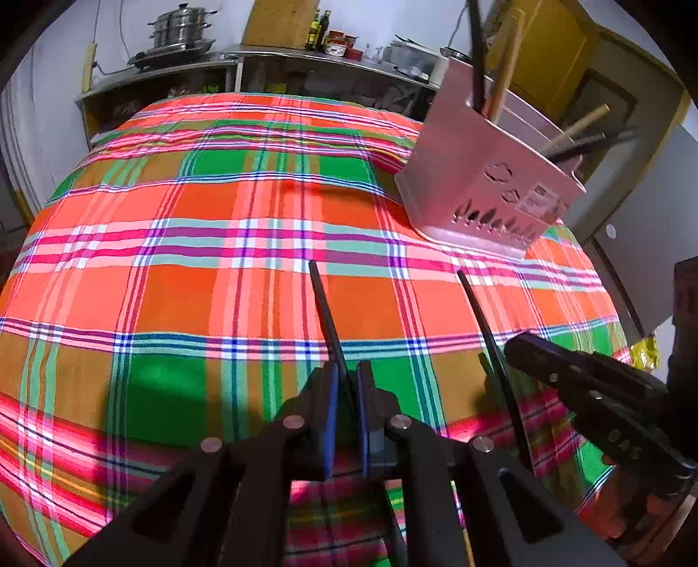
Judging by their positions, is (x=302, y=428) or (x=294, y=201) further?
(x=294, y=201)

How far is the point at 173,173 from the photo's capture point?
0.171 metres

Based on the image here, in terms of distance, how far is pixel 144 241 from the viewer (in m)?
0.133

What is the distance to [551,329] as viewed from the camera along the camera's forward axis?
193 mm

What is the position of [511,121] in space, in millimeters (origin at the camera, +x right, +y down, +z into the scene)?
(134, -143, 148)

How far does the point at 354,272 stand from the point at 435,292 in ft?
0.189

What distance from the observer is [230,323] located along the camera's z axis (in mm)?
125

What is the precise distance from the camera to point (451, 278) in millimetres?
187

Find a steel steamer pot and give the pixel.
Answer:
(183, 26)

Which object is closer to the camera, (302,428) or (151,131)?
(302,428)

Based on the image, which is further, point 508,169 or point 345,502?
point 508,169

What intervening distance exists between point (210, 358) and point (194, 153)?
0.194 metres

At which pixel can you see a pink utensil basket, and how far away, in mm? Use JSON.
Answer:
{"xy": [488, 187], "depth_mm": 165}

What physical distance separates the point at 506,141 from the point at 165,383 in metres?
0.235

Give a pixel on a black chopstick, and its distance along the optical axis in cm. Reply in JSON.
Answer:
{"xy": [325, 305], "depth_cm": 14.6}

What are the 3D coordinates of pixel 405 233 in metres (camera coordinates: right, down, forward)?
(0.046, -0.051, 0.199)

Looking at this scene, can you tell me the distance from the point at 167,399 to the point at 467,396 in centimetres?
15.9

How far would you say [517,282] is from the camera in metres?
0.212

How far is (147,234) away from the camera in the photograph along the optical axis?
137 mm

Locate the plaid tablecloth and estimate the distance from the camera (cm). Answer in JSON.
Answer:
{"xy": [174, 284], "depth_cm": 12.6}

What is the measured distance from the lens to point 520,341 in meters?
0.135
